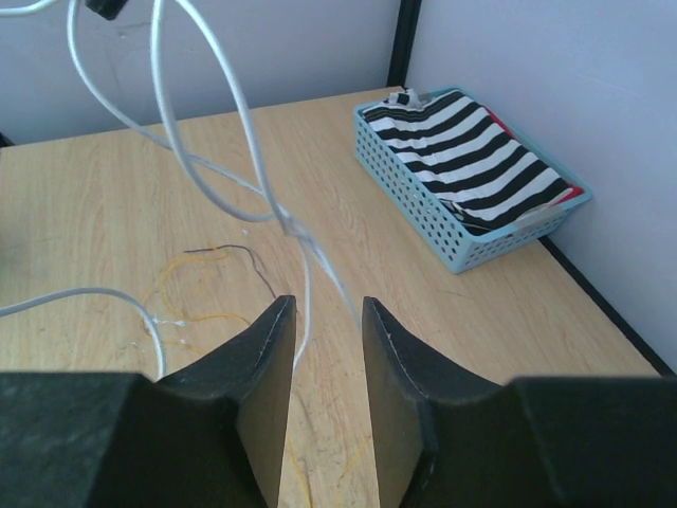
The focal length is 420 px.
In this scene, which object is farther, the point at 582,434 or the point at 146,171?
the point at 146,171

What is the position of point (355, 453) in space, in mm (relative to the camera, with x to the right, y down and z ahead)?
(15, 189, 396)

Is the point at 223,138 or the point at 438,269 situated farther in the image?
the point at 223,138

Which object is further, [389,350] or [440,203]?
[440,203]

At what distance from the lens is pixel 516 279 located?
1.780ft

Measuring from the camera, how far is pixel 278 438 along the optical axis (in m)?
0.102

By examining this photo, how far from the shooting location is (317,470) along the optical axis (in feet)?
1.261

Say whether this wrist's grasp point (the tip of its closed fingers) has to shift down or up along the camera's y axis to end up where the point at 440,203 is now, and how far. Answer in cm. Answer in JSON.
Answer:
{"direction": "up", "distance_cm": 8.2}

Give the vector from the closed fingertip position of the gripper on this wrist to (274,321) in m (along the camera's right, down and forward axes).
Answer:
(-0.012, 0.000, -0.036)

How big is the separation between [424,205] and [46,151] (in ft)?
1.921

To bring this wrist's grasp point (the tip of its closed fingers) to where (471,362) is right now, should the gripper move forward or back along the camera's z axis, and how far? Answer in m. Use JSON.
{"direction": "forward", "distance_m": 0.315}

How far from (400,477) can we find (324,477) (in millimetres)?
356

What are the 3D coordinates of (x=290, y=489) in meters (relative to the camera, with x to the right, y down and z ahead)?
(-0.045, 0.210, 0.373)

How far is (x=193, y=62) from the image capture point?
711mm

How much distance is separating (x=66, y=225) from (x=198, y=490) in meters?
0.609

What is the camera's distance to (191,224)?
1.851 feet

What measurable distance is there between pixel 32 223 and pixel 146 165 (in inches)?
6.77

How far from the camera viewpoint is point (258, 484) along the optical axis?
0.248 ft

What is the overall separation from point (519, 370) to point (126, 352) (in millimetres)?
431

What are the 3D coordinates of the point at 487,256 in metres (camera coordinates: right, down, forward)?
(0.192, 0.000, 0.542)

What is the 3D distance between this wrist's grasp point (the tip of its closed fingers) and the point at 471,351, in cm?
37.0

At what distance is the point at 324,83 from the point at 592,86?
1.634 feet

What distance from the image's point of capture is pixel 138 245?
536 mm

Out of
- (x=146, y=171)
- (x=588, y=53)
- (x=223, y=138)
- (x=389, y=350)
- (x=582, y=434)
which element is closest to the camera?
(x=582, y=434)

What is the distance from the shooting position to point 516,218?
1.708ft

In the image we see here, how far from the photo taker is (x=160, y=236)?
0.548 m

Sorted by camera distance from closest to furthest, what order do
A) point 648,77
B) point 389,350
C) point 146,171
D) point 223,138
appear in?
point 389,350 < point 648,77 < point 146,171 < point 223,138
